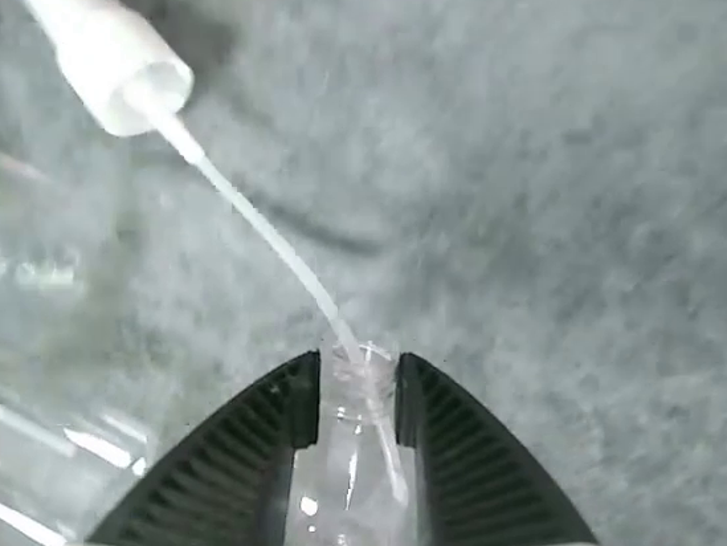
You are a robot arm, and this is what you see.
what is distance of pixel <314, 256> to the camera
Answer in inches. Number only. 6.2
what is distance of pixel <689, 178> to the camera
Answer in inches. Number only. 5.7
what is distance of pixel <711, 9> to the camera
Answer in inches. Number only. 5.4
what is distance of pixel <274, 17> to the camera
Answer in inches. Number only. 5.8
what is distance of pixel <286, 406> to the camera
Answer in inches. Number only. 4.5
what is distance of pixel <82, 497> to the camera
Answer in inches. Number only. 7.1
